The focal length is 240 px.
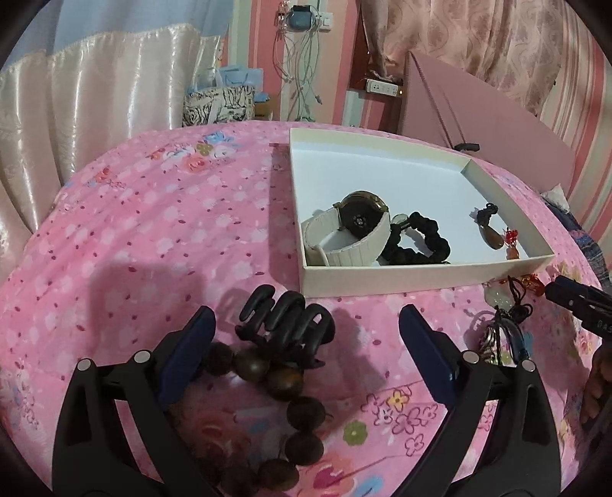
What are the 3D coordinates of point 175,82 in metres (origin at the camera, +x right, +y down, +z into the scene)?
(-0.288, -0.359, 0.373)

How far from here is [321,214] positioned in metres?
0.186

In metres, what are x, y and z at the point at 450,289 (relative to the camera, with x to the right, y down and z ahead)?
(0.121, 0.038, 0.169)

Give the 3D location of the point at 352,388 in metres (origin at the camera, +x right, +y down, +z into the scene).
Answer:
(0.026, 0.081, 0.114)

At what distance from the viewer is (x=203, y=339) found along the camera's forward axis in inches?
3.52

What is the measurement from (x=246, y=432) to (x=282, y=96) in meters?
1.094

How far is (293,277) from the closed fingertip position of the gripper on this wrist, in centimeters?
3.9

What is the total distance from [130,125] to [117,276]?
1.429 ft

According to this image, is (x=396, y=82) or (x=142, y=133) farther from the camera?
(x=396, y=82)

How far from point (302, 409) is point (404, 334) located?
0.060 metres

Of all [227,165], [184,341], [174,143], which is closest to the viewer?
[184,341]

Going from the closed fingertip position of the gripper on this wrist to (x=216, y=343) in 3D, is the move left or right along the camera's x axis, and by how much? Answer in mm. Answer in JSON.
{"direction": "left", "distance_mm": 48}

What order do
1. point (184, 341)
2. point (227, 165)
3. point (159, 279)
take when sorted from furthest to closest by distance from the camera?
point (227, 165) > point (159, 279) > point (184, 341)

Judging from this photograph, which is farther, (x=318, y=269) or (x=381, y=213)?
(x=381, y=213)

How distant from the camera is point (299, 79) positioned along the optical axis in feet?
2.743

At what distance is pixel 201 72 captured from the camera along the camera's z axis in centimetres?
73.1

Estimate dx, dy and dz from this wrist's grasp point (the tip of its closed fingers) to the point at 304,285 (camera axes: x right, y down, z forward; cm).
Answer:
(0.0, -1.0, 1.3)

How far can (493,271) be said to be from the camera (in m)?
0.161

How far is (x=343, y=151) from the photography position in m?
0.319

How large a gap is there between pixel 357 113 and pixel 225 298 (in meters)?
1.075

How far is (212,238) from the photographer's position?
18.4cm

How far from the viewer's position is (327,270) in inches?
5.25

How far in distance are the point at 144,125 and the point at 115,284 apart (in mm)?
446

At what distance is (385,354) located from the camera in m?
0.130

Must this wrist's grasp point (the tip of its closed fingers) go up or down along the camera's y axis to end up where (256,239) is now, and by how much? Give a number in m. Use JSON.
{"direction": "up", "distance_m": 0.038}

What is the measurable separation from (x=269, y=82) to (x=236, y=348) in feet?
3.435

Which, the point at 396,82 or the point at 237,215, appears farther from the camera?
the point at 396,82
